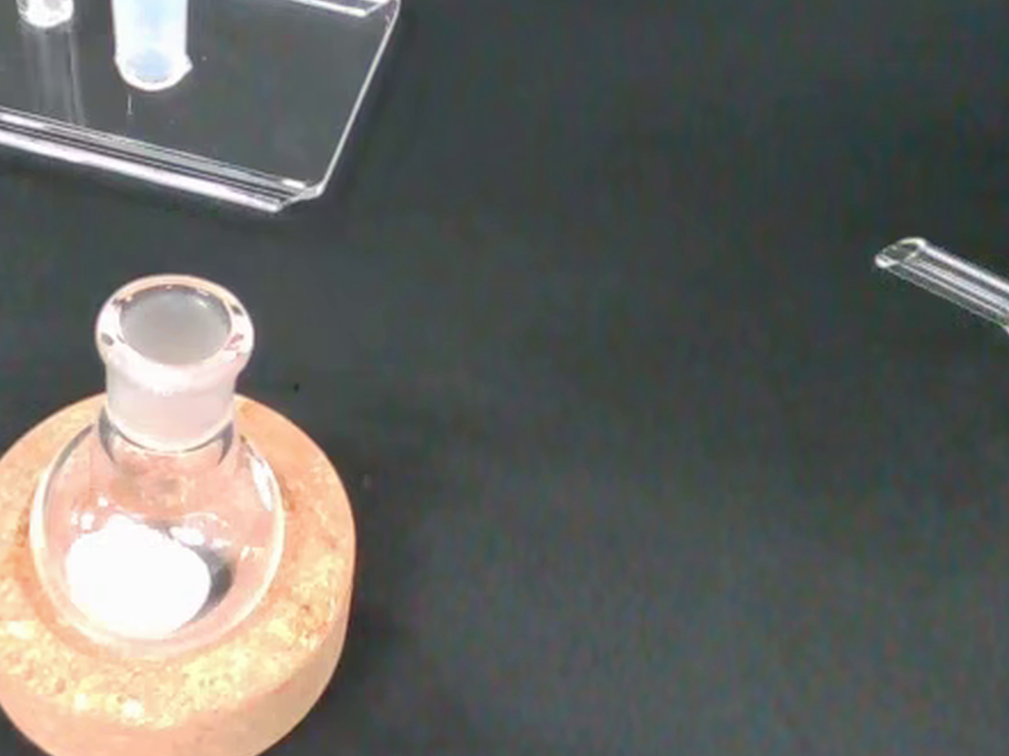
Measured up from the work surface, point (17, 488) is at 32mm.
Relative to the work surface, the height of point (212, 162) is 0mm.
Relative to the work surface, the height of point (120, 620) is 36mm.
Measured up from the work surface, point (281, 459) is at 32mm.
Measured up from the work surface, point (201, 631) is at 35mm.
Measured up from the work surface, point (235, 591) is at 37mm.
